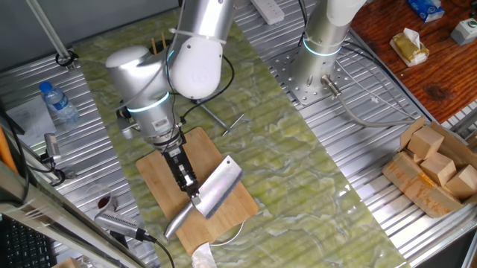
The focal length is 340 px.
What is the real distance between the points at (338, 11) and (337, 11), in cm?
0.2
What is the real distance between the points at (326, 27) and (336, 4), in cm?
9.8
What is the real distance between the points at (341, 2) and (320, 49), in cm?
19.2
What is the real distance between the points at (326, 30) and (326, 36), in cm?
2.2
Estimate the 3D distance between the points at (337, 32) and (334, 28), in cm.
2.3
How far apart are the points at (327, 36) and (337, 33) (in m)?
0.031
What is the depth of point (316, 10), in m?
0.983
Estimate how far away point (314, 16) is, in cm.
99.9
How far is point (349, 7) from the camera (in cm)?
91.5
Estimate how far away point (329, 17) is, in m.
0.946
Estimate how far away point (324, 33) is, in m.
1.003
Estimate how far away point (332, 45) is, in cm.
104.6
